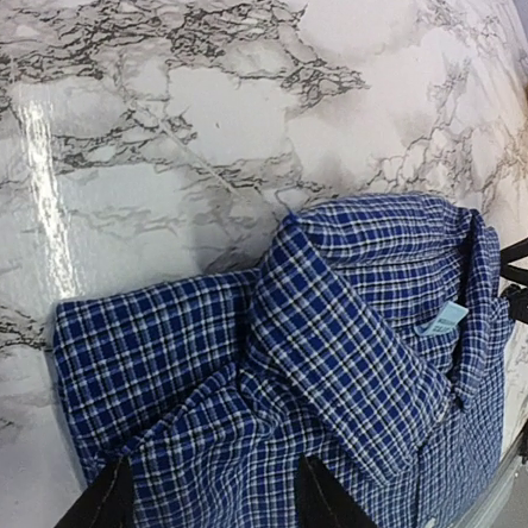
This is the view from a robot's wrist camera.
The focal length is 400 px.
camera range to the garment near (212,379) (centimeters):
12.3
TCP aim correction toward the garment near (212,379) (centimeters; use signs: + is right and down):
(-0.1, -0.4)
